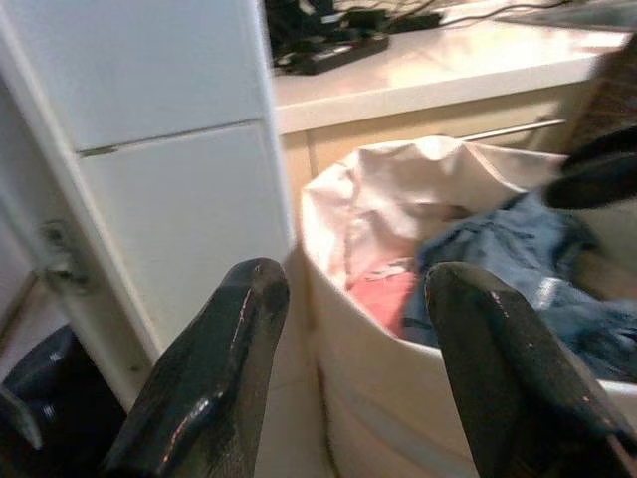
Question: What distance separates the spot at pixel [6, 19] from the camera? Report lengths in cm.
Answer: approximately 21 cm

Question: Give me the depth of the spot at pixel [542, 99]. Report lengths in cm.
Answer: approximately 61 cm

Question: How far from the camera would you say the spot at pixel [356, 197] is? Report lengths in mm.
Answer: approximately 516 mm

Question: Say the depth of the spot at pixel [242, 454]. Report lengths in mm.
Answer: approximately 66 mm

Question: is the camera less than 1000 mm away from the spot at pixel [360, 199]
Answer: yes

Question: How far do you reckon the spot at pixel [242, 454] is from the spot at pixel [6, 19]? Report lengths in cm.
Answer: approximately 25 cm

